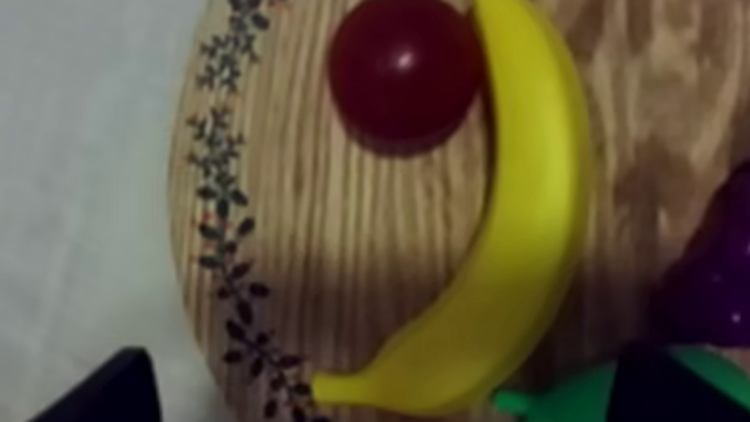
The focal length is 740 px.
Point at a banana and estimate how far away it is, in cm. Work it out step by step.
Pixel: (452, 354)
Endpoints: (407, 413), (562, 41)
Size in pixels = sqrt((562 - 407)**2 + (413 - 41)**2) = 403 px
Actual size ~ 13.6 cm
Distance from the camera = focal length * actual size / size in pixels = 740 * 13.6 / 403 = 25.0 cm
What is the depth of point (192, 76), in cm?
27.5
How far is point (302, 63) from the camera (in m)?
0.270
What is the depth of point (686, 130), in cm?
24.4
